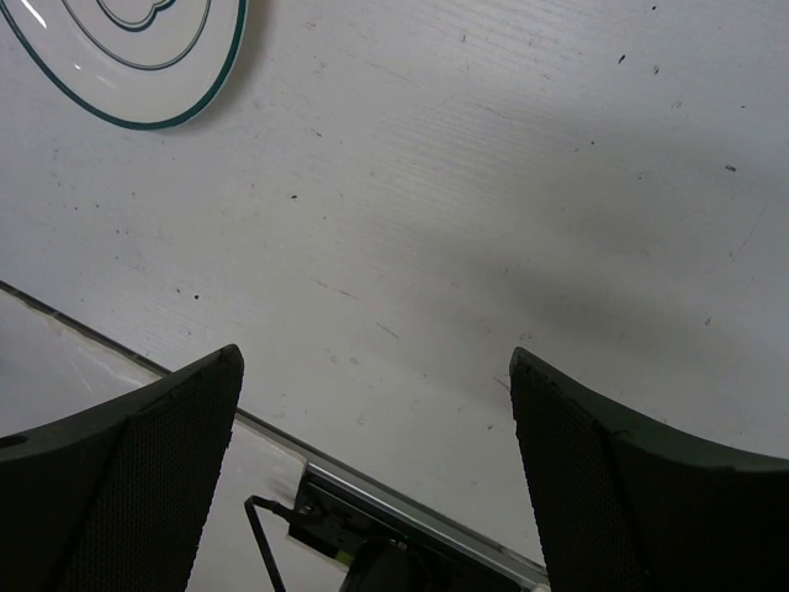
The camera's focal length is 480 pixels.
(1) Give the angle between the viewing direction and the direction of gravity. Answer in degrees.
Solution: 36
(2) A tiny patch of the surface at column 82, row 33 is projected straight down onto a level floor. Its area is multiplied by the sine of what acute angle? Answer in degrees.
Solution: 90
